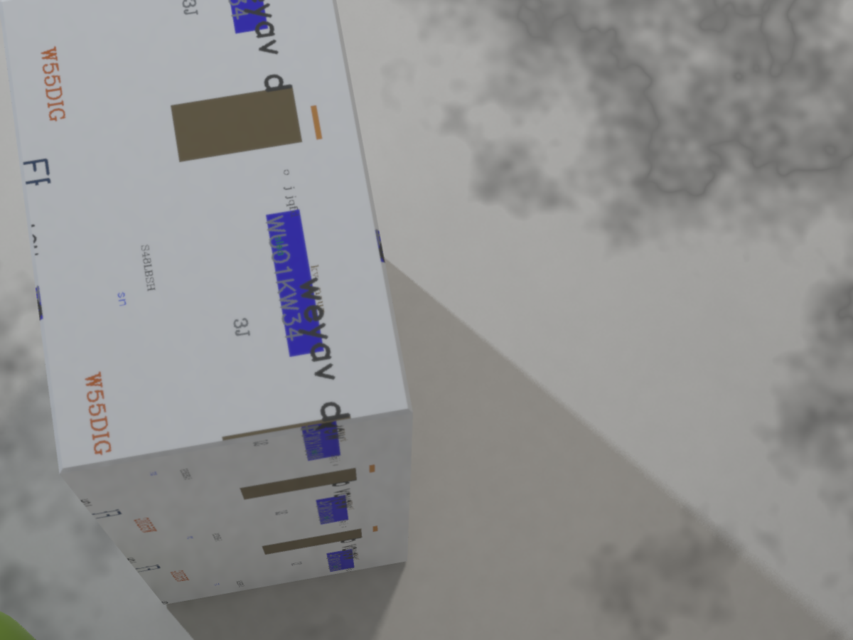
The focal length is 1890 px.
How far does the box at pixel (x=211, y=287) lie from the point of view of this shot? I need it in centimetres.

34.9 centimetres

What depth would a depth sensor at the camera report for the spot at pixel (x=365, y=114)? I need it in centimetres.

53.4 centimetres

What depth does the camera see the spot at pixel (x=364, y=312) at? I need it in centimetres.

34.8 centimetres

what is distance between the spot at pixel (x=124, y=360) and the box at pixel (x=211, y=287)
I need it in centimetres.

2.1 centimetres

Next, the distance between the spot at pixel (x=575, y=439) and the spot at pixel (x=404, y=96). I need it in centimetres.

11.0 centimetres

